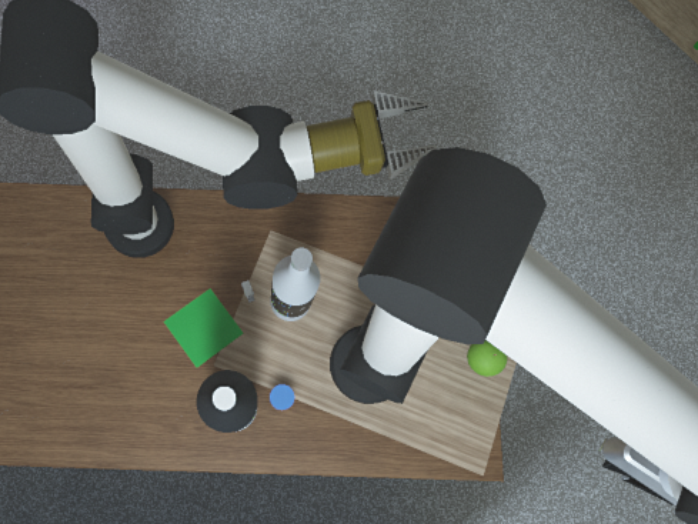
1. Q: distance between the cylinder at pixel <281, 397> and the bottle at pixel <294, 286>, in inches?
9.8
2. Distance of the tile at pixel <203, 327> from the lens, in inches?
43.1
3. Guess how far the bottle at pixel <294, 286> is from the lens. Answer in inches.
36.2
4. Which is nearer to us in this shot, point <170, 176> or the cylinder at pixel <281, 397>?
cylinder at pixel <281, 397>
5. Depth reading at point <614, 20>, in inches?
85.3
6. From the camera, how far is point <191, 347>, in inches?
42.6
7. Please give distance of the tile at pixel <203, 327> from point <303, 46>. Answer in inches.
47.8
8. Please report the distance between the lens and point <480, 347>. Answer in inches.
43.7
